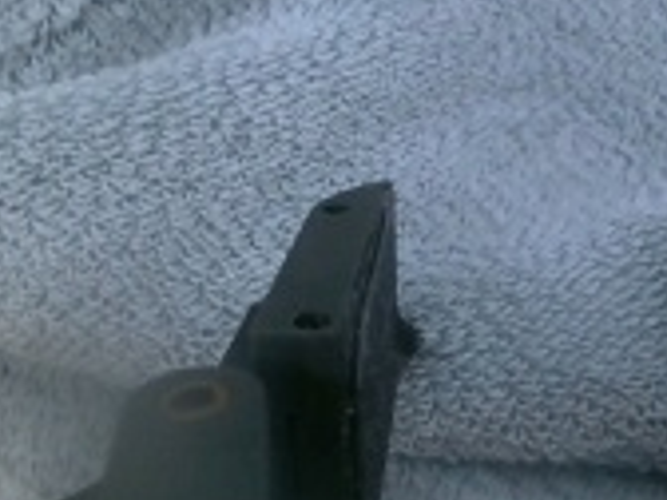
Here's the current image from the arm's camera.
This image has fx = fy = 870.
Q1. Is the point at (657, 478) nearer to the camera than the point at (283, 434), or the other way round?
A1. The point at (283, 434) is nearer.

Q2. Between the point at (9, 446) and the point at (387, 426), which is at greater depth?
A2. The point at (9, 446), by depth.

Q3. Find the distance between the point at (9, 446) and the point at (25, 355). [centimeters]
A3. Looks like 1.3 cm.

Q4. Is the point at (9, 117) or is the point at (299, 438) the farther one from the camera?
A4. The more distant is the point at (9, 117).

